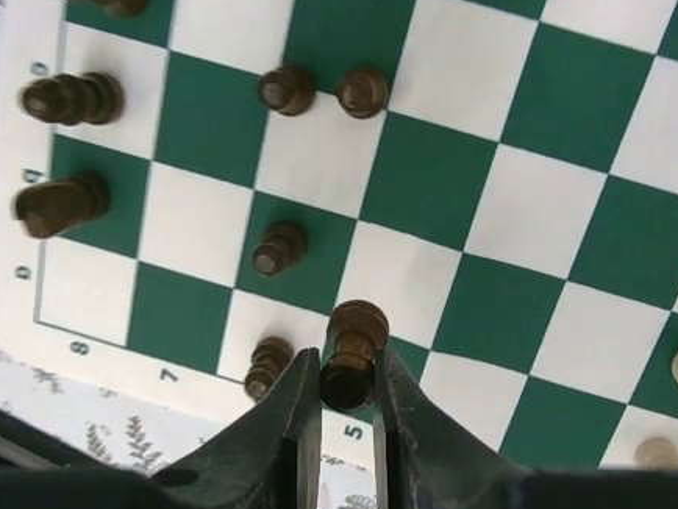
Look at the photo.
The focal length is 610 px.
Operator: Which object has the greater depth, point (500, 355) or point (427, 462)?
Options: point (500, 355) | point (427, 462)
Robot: point (500, 355)
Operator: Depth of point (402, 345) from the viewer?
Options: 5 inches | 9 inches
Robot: 9 inches
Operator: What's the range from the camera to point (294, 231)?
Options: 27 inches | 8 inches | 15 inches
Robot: 8 inches
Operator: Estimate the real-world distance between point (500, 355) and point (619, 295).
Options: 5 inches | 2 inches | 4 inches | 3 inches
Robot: 2 inches
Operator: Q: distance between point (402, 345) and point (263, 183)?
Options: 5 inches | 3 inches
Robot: 3 inches
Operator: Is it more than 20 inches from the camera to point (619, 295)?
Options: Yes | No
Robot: No
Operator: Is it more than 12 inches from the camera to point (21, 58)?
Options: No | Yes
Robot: No
